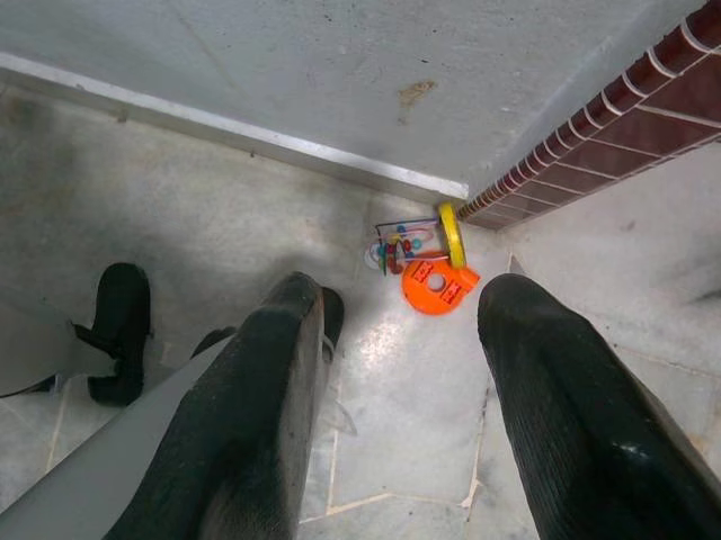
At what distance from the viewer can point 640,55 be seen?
18.0 cm

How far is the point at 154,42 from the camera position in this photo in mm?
353

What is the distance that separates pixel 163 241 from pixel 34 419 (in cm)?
30.4

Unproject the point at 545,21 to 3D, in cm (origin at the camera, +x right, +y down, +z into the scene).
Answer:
(8.1, -10.8, 20.1)

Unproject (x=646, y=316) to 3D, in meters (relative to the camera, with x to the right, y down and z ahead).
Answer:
(0.384, 0.072, 0.614)

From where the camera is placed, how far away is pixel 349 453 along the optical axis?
2.042ft

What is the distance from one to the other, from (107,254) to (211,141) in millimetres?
218

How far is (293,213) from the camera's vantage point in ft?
2.034

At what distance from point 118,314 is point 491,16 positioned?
23.71 inches

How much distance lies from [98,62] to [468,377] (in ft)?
1.860

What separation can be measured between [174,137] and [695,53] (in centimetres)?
60.7

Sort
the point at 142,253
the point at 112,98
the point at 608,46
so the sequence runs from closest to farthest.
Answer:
the point at 608,46
the point at 112,98
the point at 142,253

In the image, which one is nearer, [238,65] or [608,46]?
[608,46]

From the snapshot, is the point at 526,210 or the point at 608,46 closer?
the point at 608,46

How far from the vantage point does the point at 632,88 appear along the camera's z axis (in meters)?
0.189

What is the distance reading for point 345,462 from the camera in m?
0.623

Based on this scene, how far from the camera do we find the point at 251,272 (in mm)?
628

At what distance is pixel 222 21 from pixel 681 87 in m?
0.262

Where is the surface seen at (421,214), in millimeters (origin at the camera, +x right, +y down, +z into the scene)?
(78, -67, 610)

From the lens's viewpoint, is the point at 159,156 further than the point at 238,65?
Yes

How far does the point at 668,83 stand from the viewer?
172mm

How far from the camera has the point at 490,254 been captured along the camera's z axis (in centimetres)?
61.1

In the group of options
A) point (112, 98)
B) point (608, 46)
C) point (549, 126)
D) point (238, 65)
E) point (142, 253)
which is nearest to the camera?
point (608, 46)
